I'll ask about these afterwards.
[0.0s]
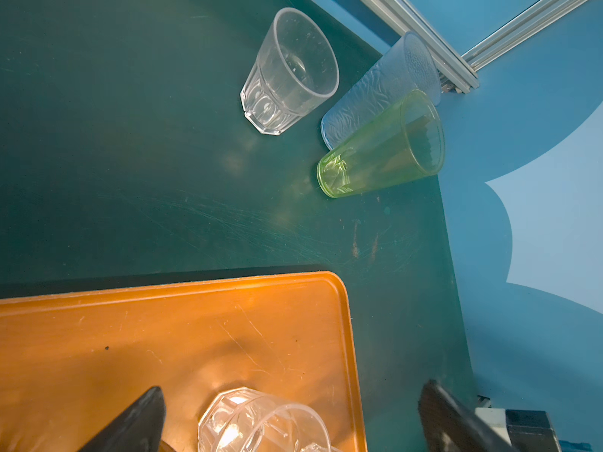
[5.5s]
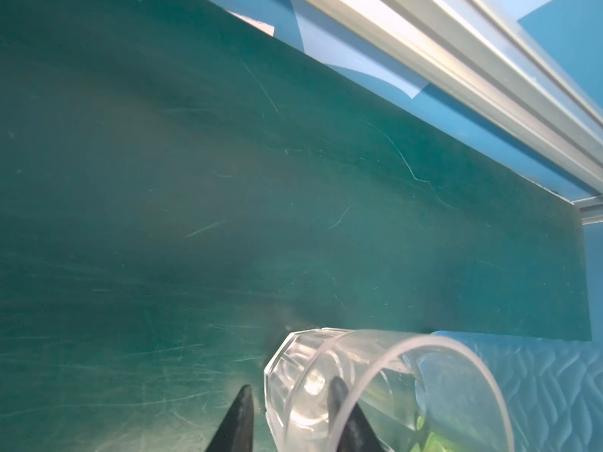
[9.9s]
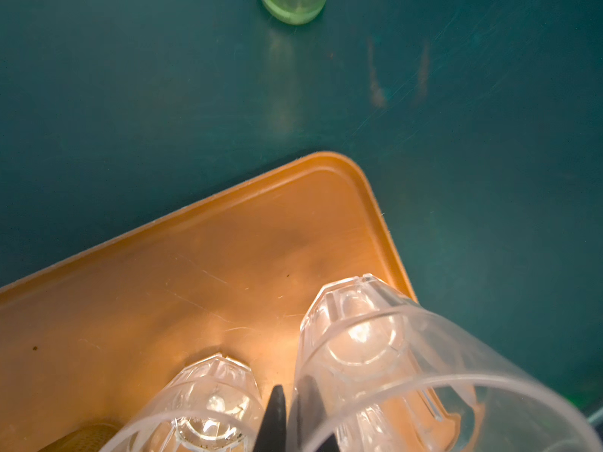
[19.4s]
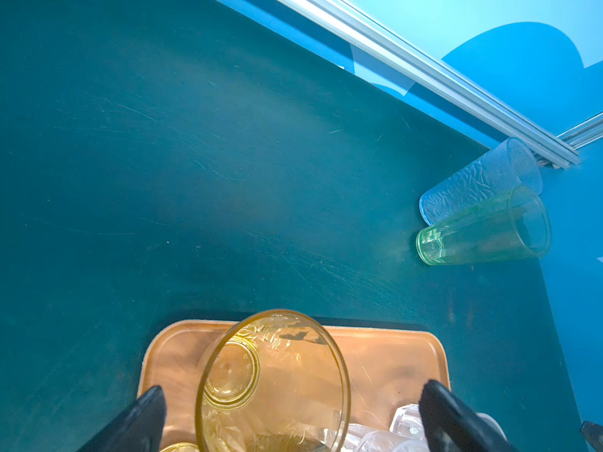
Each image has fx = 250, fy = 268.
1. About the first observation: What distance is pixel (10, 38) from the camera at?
7.5 inches
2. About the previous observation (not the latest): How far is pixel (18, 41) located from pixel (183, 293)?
8.0 inches
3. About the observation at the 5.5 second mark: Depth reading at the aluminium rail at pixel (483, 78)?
6.7 inches
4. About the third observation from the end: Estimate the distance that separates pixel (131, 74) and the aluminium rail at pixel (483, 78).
8.1 inches
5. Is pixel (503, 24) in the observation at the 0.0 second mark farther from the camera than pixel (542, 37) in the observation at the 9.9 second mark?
Yes
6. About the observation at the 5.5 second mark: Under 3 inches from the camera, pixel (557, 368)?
No
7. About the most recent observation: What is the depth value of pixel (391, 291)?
14.3 inches
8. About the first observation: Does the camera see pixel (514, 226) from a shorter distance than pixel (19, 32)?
No
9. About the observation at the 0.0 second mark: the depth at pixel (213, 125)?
11.1 inches
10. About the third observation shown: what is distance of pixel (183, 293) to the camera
7.0 inches
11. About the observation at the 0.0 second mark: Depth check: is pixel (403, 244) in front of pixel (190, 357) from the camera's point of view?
No
